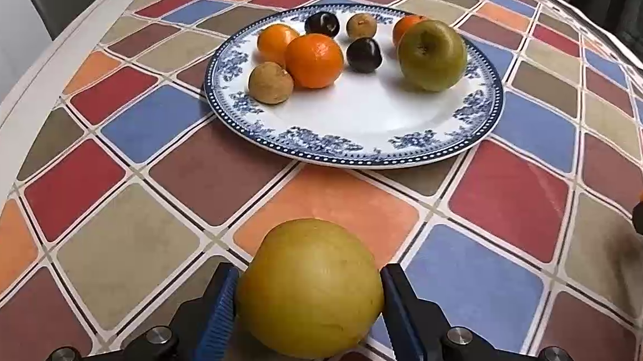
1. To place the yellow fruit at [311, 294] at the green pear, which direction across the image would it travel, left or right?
right
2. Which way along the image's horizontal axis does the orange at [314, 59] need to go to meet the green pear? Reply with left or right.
right
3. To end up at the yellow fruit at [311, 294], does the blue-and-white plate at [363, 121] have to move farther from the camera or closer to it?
closer
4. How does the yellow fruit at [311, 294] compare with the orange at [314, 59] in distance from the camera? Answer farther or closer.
closer
